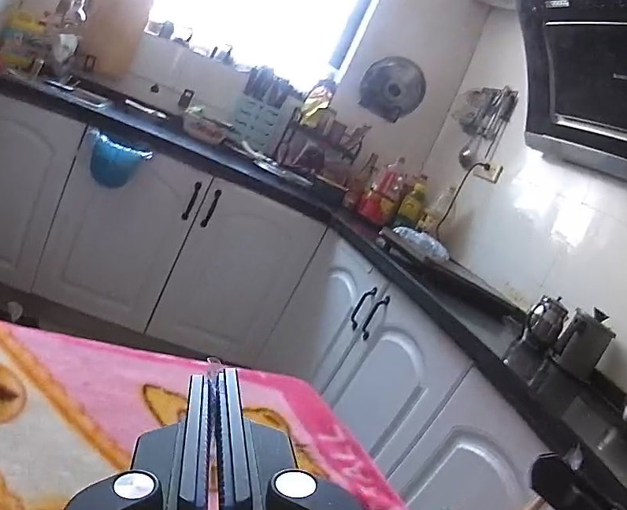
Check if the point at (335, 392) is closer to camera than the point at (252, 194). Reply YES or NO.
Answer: YES
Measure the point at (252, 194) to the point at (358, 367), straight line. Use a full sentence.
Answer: A straight line from the point at (252, 194) to the point at (358, 367) would be 62 cm long.
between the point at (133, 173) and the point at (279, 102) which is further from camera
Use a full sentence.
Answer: Of the point at (133, 173) and the point at (279, 102), the one sitting further away is the point at (279, 102).
